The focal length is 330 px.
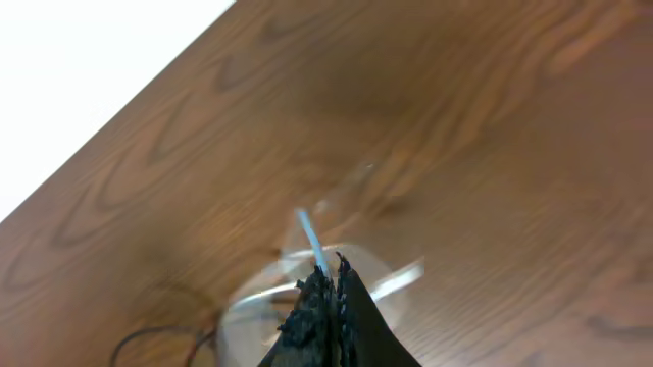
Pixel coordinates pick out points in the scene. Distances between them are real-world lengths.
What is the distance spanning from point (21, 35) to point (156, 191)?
0.215 meters

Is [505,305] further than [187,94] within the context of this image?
No

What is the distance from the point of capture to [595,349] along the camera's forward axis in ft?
0.899

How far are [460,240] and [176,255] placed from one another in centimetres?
33.4

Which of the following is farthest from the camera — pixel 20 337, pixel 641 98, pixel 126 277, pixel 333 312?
pixel 20 337

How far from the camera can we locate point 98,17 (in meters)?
0.376

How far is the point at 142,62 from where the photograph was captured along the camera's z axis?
450 mm

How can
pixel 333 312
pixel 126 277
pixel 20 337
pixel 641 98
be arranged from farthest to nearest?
pixel 20 337, pixel 126 277, pixel 641 98, pixel 333 312

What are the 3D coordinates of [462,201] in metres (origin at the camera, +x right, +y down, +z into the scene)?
(0.137, 0.019, 0.326)

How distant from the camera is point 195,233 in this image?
41.1cm

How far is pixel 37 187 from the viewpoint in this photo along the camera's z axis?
511mm

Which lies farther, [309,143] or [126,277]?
[126,277]

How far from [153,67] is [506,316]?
52.3 centimetres

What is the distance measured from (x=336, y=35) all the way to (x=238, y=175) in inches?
8.24

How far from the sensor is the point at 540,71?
326 mm

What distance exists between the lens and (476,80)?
34.2 centimetres

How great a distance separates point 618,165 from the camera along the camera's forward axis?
0.292m

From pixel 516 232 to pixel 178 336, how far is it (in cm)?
38.9

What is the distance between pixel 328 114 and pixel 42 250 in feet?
1.534

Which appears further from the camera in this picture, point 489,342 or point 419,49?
point 419,49

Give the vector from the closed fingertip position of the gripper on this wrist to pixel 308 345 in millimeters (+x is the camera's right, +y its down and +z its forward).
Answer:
(-3, -4, -33)

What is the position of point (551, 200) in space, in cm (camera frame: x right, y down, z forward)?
(21.0, 1.7, 30.3)

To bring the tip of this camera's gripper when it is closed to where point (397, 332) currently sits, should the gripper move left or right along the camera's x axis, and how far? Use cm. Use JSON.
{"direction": "right", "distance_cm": 7.3}

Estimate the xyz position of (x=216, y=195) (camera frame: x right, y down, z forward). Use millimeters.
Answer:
(-133, 16, 412)

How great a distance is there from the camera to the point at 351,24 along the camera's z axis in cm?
39.8

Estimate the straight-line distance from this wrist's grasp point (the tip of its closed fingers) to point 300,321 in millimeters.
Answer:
25

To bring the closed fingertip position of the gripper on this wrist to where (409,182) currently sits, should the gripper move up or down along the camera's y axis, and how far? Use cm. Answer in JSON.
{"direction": "up", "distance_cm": 3.4}
